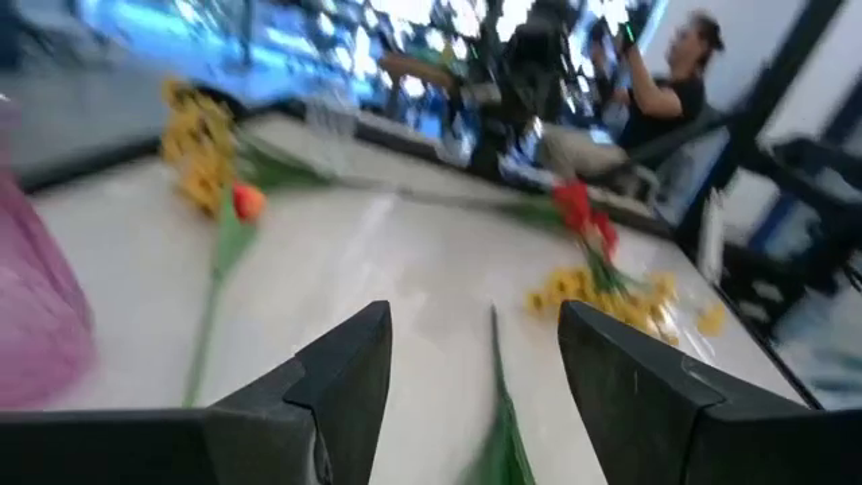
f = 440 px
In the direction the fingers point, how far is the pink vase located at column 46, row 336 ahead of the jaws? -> 8.7 cm
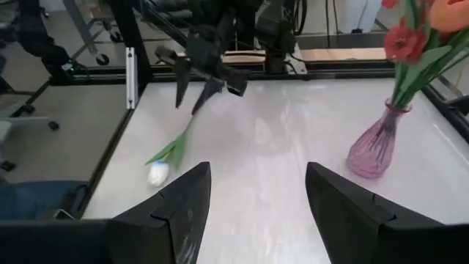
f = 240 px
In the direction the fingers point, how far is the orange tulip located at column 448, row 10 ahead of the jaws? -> 15.2 cm
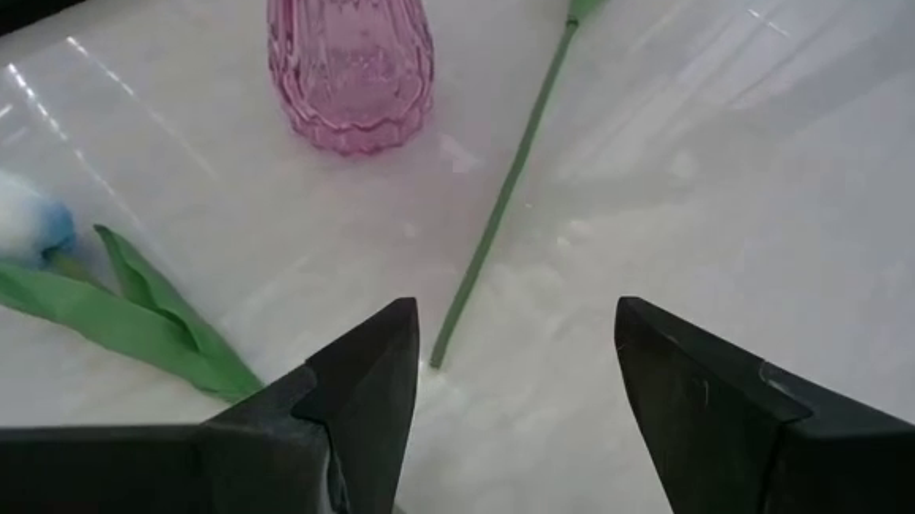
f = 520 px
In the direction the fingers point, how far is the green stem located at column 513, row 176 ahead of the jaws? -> 12.7 cm
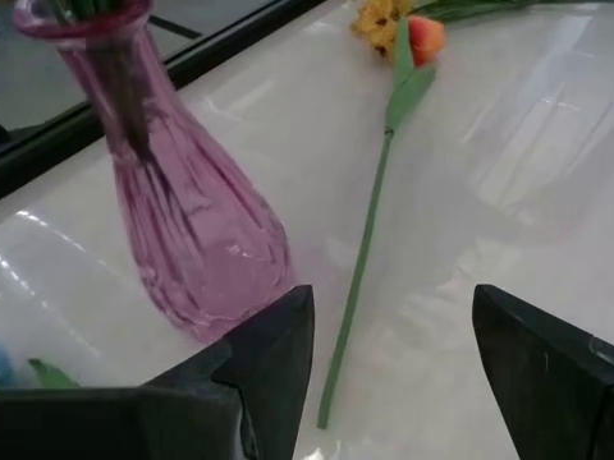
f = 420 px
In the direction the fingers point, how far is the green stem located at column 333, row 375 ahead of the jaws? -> 5.9 cm
